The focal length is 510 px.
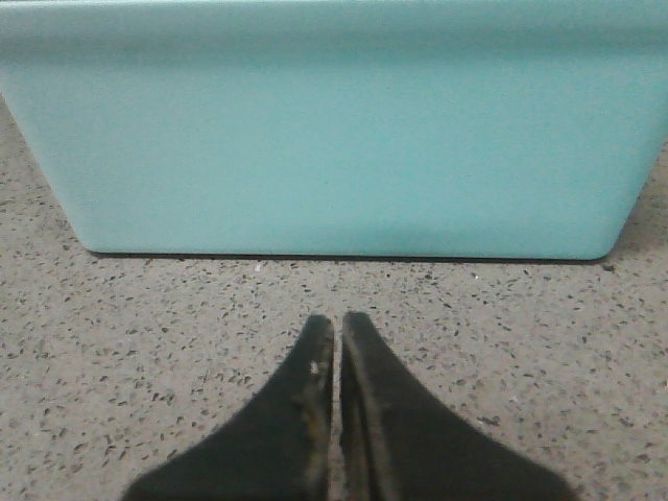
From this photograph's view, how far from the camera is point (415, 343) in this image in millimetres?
179

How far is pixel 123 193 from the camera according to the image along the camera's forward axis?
198 millimetres

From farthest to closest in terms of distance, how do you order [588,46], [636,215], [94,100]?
[636,215], [94,100], [588,46]

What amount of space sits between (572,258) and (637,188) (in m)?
0.04

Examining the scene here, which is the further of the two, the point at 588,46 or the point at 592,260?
the point at 592,260

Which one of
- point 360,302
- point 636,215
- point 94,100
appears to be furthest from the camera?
point 636,215

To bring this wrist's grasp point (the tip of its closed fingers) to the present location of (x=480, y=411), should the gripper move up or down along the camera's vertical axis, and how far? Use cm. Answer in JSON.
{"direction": "down", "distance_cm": 2.2}

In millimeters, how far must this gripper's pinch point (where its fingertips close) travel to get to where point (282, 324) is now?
75

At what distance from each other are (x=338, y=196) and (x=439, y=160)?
39 mm

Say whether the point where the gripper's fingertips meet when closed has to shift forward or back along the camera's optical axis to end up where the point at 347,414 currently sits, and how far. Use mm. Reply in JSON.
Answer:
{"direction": "back", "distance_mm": 21}

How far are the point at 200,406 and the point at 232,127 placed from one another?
0.300 ft

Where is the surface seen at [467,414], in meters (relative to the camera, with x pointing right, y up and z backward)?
(0.040, -0.056, -0.157)

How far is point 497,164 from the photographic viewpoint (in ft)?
0.58

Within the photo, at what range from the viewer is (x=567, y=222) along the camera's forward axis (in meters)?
0.19

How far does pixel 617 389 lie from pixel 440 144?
0.313 ft

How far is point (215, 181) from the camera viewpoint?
7.52 inches

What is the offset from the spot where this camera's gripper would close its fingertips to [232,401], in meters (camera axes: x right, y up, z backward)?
(-0.032, -0.021, -0.047)

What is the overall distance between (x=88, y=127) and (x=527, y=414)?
0.17m

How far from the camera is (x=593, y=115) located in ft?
0.54

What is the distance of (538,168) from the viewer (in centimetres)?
17.9

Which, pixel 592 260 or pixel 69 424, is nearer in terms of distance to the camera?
pixel 69 424

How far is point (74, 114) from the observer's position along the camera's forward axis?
0.18m

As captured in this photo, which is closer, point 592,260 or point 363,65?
point 363,65

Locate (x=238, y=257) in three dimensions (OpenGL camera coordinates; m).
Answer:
(-0.041, -0.012, -0.220)

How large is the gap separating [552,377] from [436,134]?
0.287ft

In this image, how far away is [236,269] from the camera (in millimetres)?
214

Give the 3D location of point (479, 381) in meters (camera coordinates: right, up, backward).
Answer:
(0.047, -0.049, -0.166)
